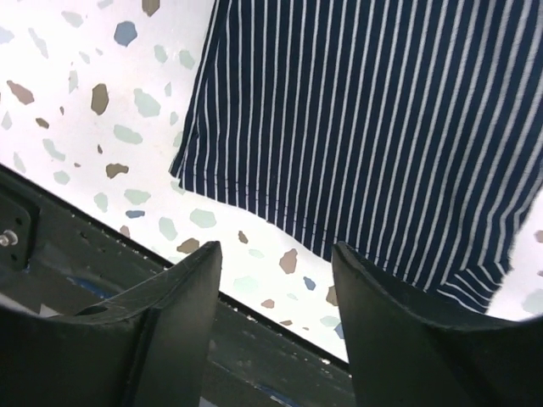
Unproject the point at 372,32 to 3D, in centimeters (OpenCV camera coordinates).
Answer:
(4.6, -8.6, 16.1)

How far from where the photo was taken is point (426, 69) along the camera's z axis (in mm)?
161

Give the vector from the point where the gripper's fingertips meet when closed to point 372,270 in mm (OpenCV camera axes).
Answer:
(31, 2, -43)

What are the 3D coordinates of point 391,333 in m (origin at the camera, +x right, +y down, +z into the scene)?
(0.025, 0.028, 0.074)

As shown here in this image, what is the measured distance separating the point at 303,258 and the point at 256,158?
7.5 centimetres

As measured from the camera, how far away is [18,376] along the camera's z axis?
0.04 metres

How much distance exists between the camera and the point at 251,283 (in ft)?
0.80

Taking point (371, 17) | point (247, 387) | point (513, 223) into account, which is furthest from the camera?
point (247, 387)

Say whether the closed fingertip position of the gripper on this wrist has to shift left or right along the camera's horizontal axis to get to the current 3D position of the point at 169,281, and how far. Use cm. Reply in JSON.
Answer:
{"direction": "left", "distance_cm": 3.0}

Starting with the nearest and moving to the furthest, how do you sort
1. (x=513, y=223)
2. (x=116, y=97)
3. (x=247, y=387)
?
(x=513, y=223) → (x=116, y=97) → (x=247, y=387)

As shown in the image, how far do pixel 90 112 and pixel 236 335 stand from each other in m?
0.19

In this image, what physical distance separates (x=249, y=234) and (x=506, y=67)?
16.8cm

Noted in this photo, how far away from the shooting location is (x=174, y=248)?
0.813 feet

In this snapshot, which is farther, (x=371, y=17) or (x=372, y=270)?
(x=371, y=17)

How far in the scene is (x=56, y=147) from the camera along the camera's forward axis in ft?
0.77

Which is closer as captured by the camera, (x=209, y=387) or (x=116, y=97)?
(x=116, y=97)

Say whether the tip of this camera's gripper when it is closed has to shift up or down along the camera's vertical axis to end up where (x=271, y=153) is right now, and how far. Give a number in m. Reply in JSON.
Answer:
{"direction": "up", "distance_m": 0.051}

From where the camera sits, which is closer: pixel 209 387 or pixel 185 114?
pixel 185 114

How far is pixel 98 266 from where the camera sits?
270 millimetres

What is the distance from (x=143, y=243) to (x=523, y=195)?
9.71 inches

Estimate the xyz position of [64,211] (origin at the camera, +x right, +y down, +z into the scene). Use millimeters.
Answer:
(-165, 2, 256)

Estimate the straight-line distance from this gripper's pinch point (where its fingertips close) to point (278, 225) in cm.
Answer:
6.7

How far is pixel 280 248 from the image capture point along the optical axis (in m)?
0.23

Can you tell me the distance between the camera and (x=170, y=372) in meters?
0.08

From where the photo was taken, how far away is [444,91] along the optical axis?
16.3 cm

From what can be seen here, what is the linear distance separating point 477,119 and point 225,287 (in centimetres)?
19.4

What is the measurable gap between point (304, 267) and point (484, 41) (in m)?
0.16
